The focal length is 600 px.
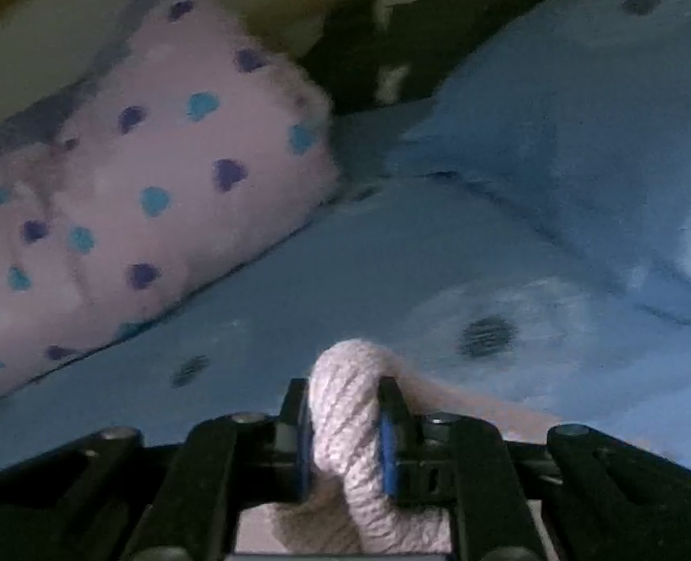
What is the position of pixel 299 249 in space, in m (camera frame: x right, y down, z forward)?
(-0.063, -0.043, 0.827)

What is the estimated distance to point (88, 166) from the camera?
2.571 ft

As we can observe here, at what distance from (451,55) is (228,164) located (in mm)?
502

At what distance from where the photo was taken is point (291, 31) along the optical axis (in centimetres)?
133.9

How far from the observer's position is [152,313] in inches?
33.26

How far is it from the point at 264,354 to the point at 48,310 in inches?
14.59

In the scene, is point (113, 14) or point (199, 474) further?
point (113, 14)

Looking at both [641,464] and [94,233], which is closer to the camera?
[641,464]

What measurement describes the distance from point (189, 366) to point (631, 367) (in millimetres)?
524

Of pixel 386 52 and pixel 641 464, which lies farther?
pixel 386 52

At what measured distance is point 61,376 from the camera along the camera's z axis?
86.8 cm

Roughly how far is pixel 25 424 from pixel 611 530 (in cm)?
91.8

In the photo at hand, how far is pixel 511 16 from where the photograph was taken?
3.282 feet

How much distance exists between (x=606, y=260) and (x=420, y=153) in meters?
0.41

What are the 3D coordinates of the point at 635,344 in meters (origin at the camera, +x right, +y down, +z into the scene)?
(0.215, 0.049, 0.409)

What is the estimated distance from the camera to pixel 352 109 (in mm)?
1214

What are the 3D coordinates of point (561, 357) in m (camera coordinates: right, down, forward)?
(0.167, 0.060, 0.440)

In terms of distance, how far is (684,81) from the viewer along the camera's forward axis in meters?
0.47

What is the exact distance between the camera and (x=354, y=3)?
1.22 metres

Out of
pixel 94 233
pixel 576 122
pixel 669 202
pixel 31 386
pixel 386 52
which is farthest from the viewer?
pixel 386 52

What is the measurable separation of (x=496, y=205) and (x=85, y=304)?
1.891 ft

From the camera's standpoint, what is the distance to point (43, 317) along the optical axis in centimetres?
80.5

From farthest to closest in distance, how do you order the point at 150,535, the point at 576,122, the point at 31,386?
1. the point at 31,386
2. the point at 576,122
3. the point at 150,535
